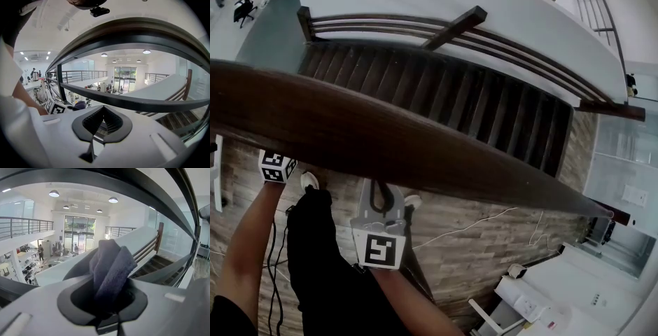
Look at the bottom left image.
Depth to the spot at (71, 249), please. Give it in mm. Around 6611 mm
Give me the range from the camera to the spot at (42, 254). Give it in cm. Around 483.5 cm
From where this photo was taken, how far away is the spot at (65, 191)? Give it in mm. Around 3139 mm
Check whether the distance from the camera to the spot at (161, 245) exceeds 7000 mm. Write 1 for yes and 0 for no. 0
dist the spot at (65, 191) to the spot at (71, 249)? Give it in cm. Around 515.3 cm
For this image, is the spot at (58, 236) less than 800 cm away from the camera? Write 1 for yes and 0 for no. 1
